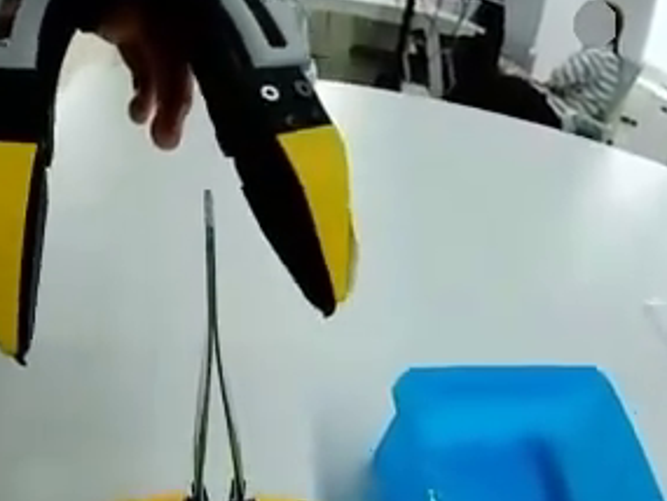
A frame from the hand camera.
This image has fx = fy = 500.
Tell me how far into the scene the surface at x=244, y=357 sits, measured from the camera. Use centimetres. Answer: 24.9 cm
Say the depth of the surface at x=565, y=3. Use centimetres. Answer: 347.0 cm
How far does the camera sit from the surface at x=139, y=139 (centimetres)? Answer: 42.9 cm
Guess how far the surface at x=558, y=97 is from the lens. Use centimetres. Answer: 206.2 cm
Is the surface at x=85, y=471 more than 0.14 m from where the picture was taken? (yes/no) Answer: Yes
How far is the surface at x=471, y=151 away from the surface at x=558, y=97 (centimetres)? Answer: 182.4 cm
